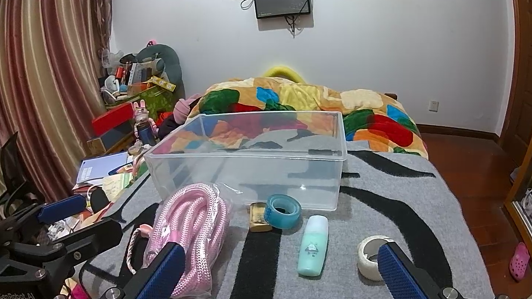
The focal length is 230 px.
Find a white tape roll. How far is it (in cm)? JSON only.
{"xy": [368, 248], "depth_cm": 19.0}
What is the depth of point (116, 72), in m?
1.499
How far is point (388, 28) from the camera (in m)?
1.273
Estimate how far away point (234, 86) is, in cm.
85.3
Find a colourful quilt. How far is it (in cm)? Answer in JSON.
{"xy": [374, 116], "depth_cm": 70.9}
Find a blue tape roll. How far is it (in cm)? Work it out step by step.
Location: (286, 220)
Edges: (265, 208), (300, 215)
Span in the image = sqrt((300 - 265)^2 + (215 - 208)^2) = 36 px
Actual span ≈ 3.7 cm
Distance = focal length * actual span / span in the image = 230 * 3.7 / 36 = 23.6 cm
